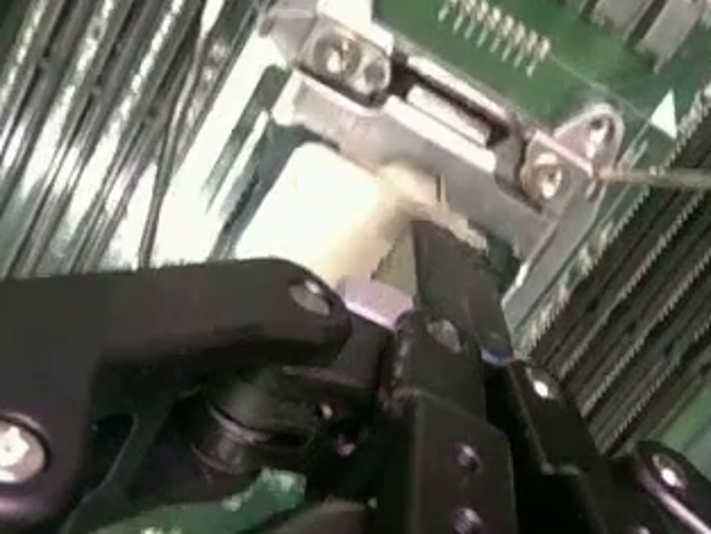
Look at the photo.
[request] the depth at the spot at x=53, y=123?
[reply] From where the picture was taken, the spot at x=53, y=123 is about 17.1 centimeters away.
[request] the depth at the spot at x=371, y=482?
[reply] From where the picture was taken, the spot at x=371, y=482 is about 9.2 centimeters away.
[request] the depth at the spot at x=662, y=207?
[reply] From where the picture was taken, the spot at x=662, y=207 is about 18.2 centimeters away.
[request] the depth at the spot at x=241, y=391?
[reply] From where the picture was taken, the spot at x=241, y=391 is about 10.6 centimeters away.
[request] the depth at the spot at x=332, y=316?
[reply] From where the picture was taken, the spot at x=332, y=316 is about 11.1 centimeters away.
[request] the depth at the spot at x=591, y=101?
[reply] From where the picture was taken, the spot at x=591, y=101 is about 17.4 centimeters away.
